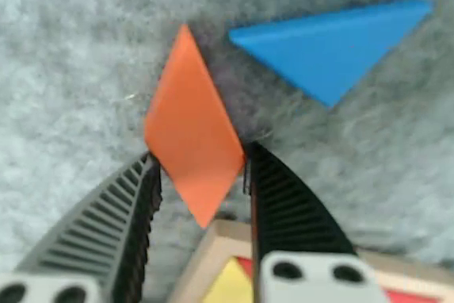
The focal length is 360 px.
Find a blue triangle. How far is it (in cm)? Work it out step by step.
Pixel: (324, 52)
Opposite edges: (329, 13), (343, 95)
Span in the image = √((343 - 329)² + (95 - 13)²) = 83 px
Actual span ≈ 2.3 cm
Depth = focal length × actual span / span in the image = 360 × 2.3 / 83 = 10.0 cm
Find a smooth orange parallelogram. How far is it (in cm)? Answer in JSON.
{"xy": [190, 134], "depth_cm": 10.8}
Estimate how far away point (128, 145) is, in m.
0.120
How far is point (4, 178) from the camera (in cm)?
13.1
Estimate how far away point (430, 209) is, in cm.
13.0
